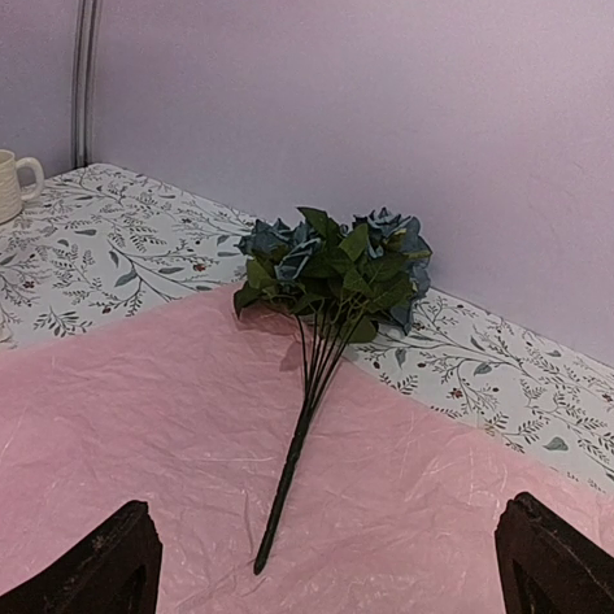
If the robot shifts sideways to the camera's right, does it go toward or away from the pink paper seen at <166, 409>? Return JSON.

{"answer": "away from"}

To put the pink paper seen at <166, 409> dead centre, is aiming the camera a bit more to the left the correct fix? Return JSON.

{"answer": "yes"}

